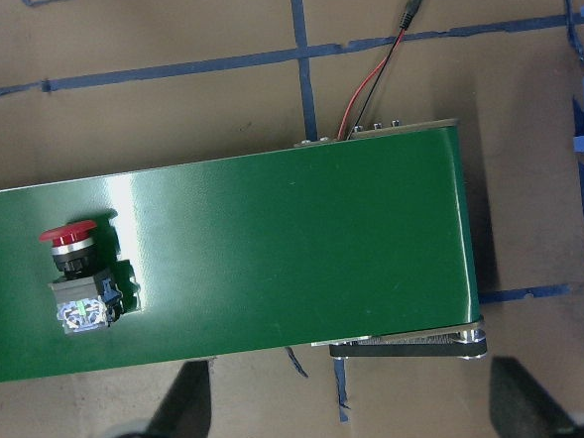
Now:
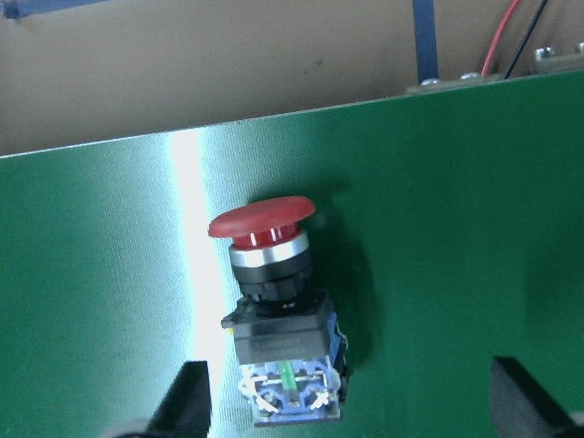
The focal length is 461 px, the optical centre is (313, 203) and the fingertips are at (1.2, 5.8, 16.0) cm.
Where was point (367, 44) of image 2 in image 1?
[276, 114]
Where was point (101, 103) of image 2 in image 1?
[105, 147]
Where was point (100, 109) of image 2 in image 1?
[104, 151]
